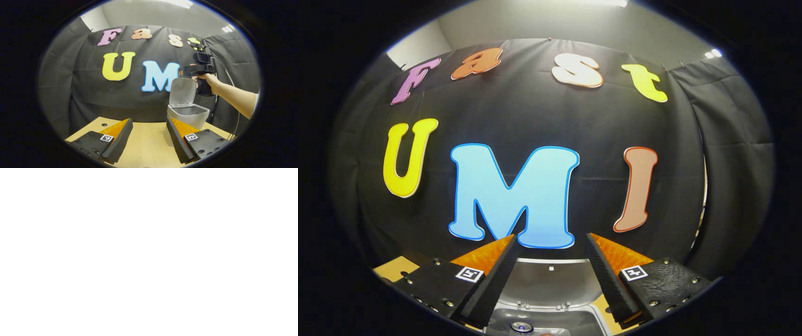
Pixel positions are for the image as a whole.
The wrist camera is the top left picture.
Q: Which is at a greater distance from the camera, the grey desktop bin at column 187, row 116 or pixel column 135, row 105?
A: Pixel column 135, row 105.
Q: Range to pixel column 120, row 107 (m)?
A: ~0.701 meters.
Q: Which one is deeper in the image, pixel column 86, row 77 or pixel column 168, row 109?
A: Pixel column 86, row 77.
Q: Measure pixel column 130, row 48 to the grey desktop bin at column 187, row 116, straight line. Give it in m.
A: ~0.850 meters.
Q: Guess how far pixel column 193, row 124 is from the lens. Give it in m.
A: ~0.290 meters.
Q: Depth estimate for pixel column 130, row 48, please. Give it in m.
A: ~0.713 meters.
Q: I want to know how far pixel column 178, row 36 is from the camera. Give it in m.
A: ~0.757 meters.
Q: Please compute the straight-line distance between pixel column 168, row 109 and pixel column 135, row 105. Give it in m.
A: ~0.362 meters.
